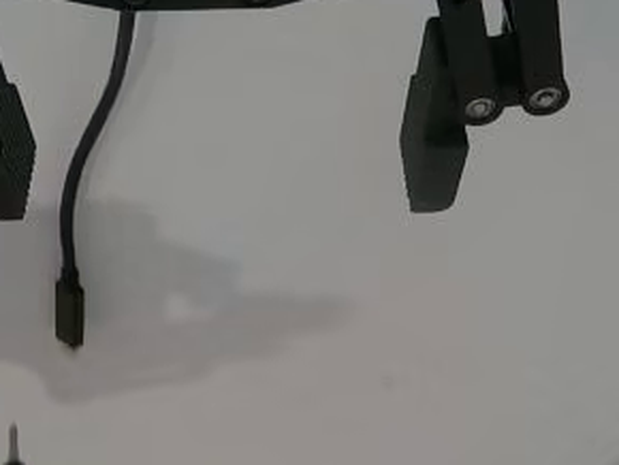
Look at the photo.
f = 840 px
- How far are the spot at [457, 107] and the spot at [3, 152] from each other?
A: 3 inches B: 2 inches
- A
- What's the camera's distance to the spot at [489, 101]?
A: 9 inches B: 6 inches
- B
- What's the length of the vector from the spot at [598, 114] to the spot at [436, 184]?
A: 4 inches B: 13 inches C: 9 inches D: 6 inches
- C
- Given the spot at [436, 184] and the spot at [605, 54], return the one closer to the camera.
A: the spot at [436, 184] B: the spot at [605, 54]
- A
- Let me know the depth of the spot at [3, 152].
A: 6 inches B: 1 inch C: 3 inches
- A
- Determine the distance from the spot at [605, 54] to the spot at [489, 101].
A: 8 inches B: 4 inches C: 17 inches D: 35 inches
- A
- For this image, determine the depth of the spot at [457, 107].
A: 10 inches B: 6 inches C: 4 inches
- B
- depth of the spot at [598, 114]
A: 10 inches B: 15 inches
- B
